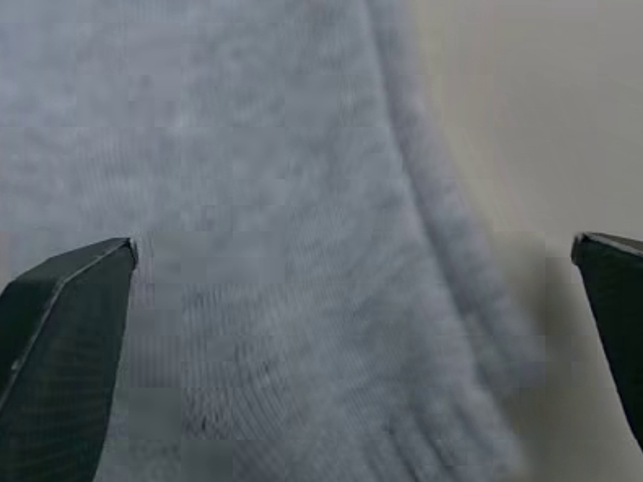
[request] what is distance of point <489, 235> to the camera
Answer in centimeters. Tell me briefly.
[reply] Point <489, 235> has a depth from the camera of 10.3 centimeters.
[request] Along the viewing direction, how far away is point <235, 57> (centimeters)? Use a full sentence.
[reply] As far as I can tell, point <235, 57> is 12.1 centimeters from the camera.
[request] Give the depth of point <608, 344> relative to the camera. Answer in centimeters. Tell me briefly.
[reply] Point <608, 344> appears at a camera distance of 9.3 centimeters.
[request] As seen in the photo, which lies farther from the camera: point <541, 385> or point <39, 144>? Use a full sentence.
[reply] Out of point <541, 385> and point <39, 144>, the one further from the camera is point <39, 144>.
